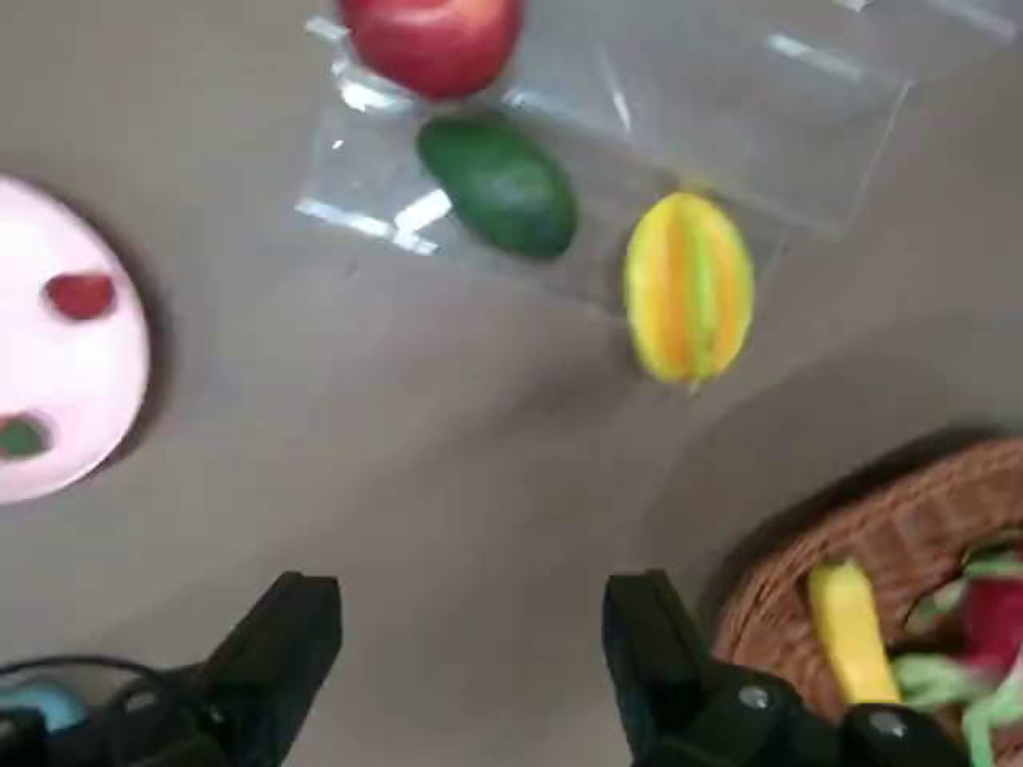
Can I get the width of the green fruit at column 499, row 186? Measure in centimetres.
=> 5.6 cm
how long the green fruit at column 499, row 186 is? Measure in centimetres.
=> 10.0 cm
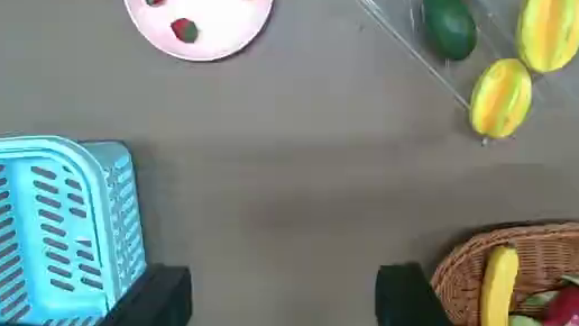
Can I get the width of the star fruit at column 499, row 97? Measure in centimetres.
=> 7.6 cm
